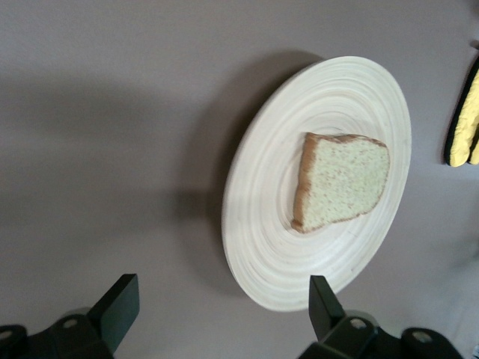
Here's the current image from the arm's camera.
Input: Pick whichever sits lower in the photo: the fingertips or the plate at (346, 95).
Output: The fingertips
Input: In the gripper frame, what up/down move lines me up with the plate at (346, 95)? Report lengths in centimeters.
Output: 14.6 centimeters up
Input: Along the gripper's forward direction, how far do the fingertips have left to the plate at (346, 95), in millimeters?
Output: 175 millimeters
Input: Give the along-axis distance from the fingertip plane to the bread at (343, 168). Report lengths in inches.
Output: 7.5 inches
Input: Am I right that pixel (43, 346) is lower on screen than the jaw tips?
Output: Yes
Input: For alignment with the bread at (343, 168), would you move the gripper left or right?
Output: Right
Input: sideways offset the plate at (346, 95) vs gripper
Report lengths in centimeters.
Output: 12.8 centimeters right
